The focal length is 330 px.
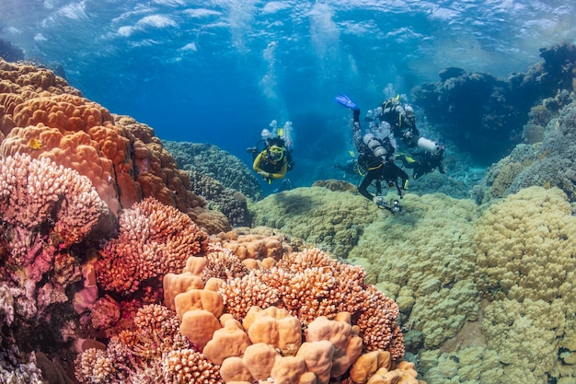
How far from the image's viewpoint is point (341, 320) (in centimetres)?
329

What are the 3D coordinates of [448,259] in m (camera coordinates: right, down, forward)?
(3.54, 1.48, 7.18)

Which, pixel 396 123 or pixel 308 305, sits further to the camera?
pixel 396 123

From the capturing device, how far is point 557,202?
24.8ft

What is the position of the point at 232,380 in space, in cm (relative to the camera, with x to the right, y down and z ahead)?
(-46, 157, 271)

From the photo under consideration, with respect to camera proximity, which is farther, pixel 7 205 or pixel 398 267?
pixel 398 267

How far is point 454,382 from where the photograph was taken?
617cm

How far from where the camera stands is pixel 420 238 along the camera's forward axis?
7.93 m

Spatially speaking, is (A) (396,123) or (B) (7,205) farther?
(A) (396,123)

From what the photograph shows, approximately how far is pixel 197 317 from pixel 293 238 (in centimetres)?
415

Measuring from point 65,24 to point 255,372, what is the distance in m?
35.6

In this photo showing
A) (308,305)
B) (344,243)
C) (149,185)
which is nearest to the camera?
(308,305)

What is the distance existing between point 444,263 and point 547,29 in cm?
3069

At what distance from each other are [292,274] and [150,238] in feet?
5.88

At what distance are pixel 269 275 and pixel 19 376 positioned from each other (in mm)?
2165

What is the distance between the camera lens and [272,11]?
3009 centimetres

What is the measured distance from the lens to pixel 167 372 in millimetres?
2662

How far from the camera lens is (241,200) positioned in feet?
34.2

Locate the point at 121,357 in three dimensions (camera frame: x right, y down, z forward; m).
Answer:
(-1.54, 1.54, 3.02)

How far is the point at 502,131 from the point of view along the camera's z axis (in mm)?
21406

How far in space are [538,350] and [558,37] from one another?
3369 centimetres

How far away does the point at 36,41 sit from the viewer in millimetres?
31422

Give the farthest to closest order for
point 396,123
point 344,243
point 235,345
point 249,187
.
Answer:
point 249,187
point 396,123
point 344,243
point 235,345
